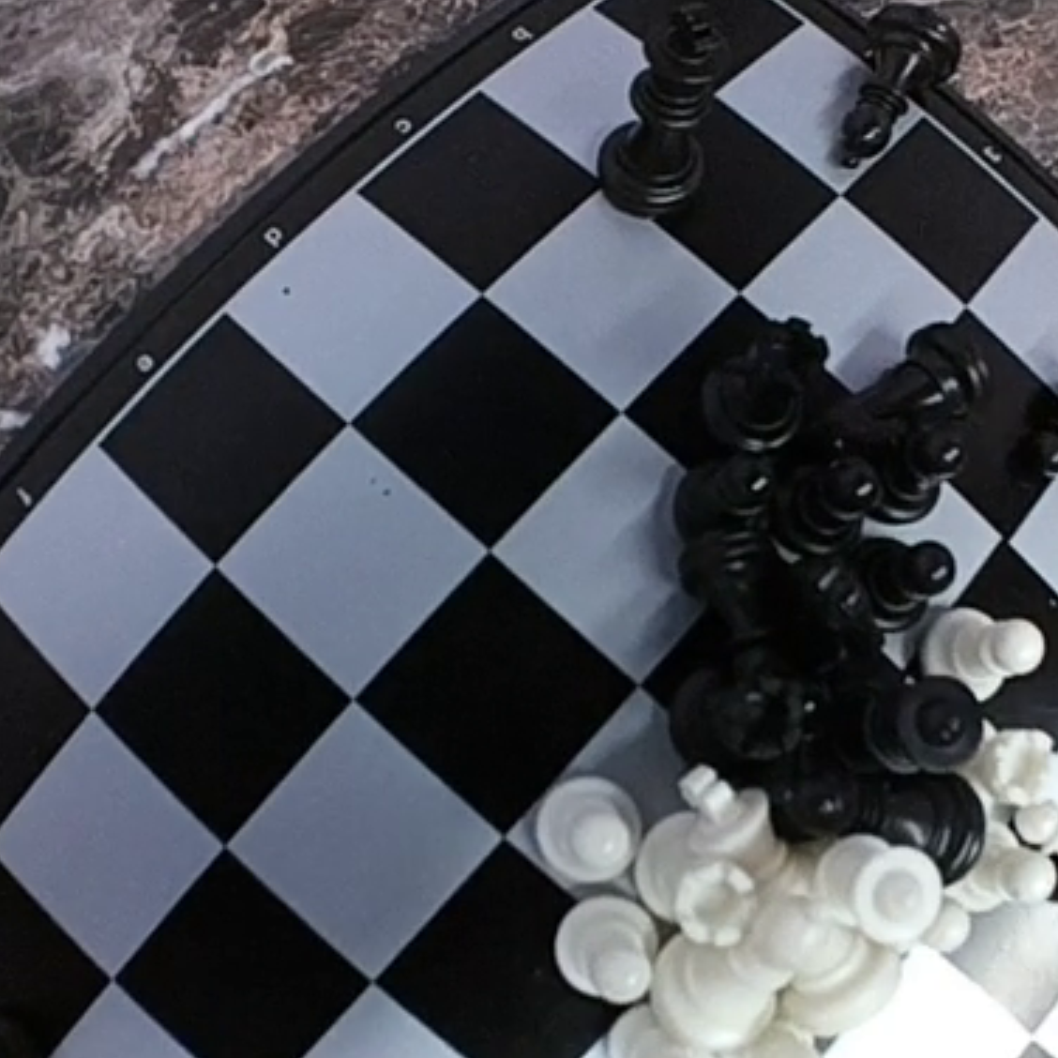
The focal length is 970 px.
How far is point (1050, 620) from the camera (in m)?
0.160
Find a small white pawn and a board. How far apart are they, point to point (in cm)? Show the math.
Small white pawn: pixel (589, 828), depth ≈ 14.2 cm
Board: pixel (170, 778), depth ≈ 14.3 cm
Offset in the image plane ≈ 6.7 cm
Depth offset = 14.3 − 14.2 = 0.1 cm
Straight-line distance = √(offset in the image plane² + depth offset²) = √(6.7² + 0.1²) = 6.7 cm
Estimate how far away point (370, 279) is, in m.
0.155
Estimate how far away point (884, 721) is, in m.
0.121
